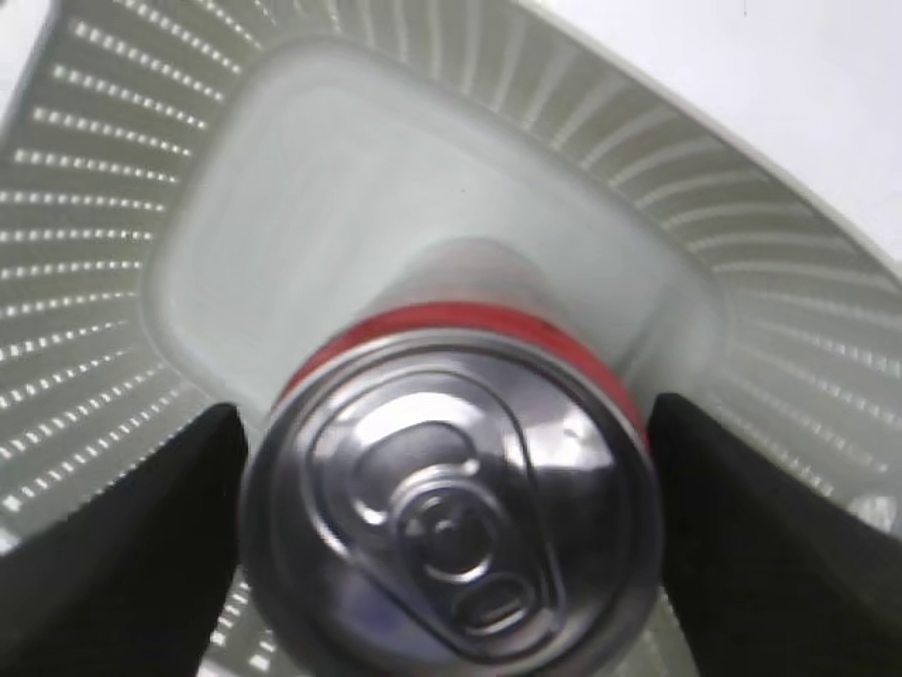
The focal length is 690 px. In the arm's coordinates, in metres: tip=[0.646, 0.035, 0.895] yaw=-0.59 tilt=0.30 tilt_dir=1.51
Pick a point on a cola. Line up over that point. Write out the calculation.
Cola: pixel (451, 509)
Spot straight below the gripper: (447, 458)
Gap right in the image ≈ 0.005 m
Gap up in the image ≈ 0.006 m (measured in the arm's xy plane; from this camera angle, the point appears below the landing spot)
Image right, in the arm's axes = (cos(yaw), sin(yaw)) = (cos(-0.59), sin(-0.59)) = (0.831, -0.556)
Image up, in the arm's axes = (-sin(yaw), cos(yaw)) = (0.556, 0.831)
Move = gap right × image right + gap up × image up = 0.005 × (0.831, -0.556) + 0.006 × (0.556, 0.831) = (0.007, 0.002) m
Goal = tip + move = (0.646, 0.035) + (0.007, 0.002) = (0.653, 0.037) m
Length of the move = √(0.007² + 0.002²) = 0.007 m
Lined up before the move (within 0.02 m)? 0.007 < 0.02, so yes
